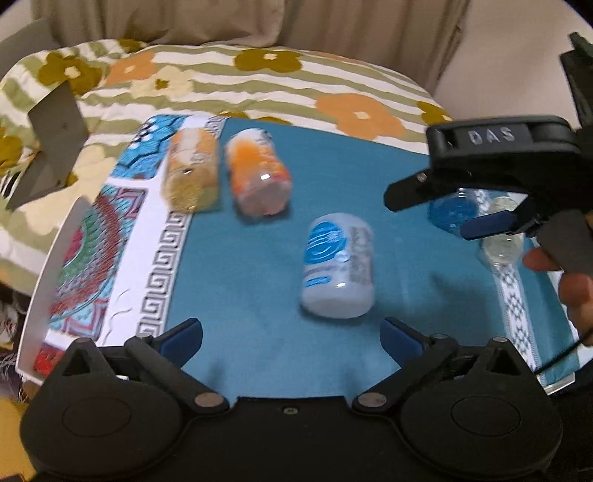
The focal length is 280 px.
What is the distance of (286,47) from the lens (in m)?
1.077

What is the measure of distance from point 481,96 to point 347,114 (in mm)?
730

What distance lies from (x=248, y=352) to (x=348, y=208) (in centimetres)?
19.9

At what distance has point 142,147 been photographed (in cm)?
32.5

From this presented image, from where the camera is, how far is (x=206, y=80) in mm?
796

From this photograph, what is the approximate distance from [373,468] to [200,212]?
0.286 meters

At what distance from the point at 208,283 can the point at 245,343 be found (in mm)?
67

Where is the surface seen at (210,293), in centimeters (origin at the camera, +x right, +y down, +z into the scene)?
(-7.4, 3.4, 24.6)

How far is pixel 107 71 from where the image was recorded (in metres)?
0.796

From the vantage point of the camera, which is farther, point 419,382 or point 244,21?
point 244,21

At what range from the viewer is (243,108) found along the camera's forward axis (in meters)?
0.722

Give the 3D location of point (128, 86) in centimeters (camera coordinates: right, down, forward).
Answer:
(-59.4, -62.5, 73.9)

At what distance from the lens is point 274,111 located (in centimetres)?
72.5

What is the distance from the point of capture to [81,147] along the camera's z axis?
0.569 meters

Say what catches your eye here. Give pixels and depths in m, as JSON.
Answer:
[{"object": "yellow cup", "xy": [193, 174], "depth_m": 0.245}, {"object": "teal cloth", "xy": [259, 260], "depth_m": 0.271}, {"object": "blue label", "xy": [325, 243], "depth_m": 0.221}, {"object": "orange cup", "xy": [259, 174], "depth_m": 0.252}, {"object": "blue cup", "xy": [450, 211], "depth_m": 0.308}, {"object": "flowered striped quilt", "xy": [259, 82], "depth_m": 0.801}]

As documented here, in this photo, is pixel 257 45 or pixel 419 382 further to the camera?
pixel 257 45

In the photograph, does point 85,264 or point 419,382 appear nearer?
point 419,382

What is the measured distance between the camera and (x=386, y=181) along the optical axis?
359 millimetres
